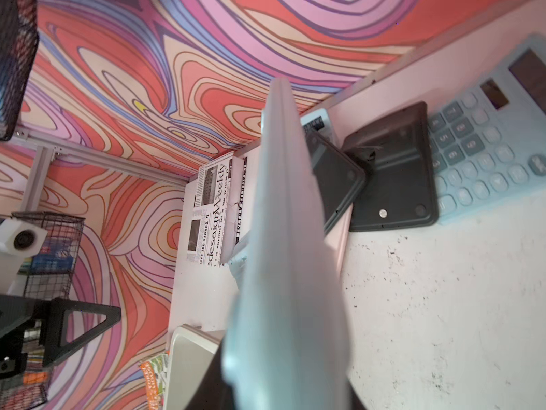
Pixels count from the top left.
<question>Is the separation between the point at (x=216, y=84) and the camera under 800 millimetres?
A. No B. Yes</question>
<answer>B. Yes</answer>
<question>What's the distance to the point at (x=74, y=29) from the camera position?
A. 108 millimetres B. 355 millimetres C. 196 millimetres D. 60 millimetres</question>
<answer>B. 355 millimetres</answer>
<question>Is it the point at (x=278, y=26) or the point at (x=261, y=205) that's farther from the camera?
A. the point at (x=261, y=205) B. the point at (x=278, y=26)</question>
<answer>B. the point at (x=278, y=26)</answer>
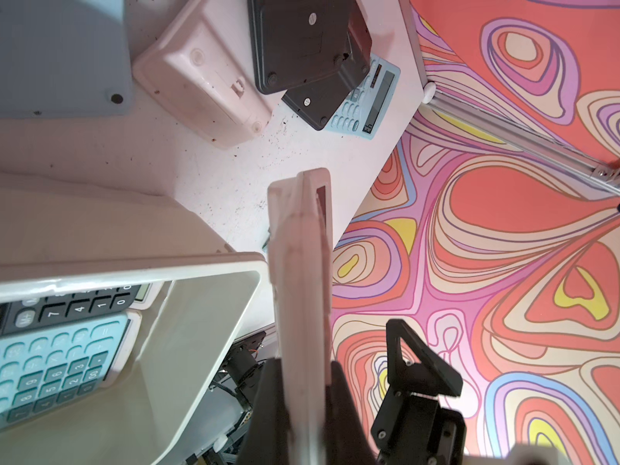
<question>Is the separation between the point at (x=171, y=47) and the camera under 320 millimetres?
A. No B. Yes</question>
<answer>B. Yes</answer>
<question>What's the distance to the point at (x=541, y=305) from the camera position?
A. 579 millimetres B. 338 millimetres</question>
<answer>A. 579 millimetres</answer>
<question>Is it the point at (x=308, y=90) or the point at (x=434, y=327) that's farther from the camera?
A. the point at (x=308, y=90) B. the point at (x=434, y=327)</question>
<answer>B. the point at (x=434, y=327)</answer>
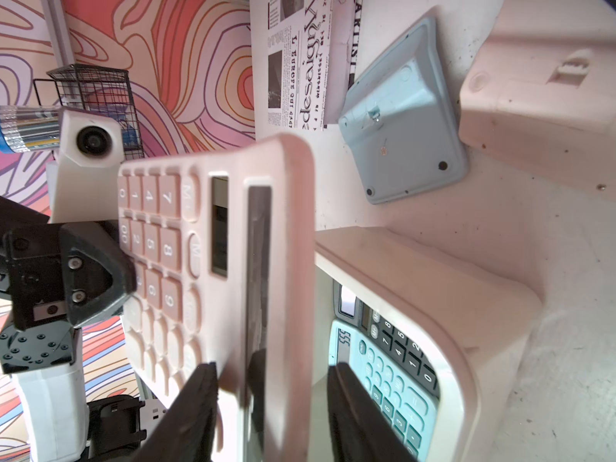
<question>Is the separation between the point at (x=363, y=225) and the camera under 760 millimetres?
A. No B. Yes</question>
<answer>B. Yes</answer>
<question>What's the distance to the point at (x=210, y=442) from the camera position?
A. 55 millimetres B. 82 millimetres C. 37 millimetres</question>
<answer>B. 82 millimetres</answer>
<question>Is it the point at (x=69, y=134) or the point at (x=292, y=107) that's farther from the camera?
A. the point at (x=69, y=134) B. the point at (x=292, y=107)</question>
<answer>B. the point at (x=292, y=107)</answer>
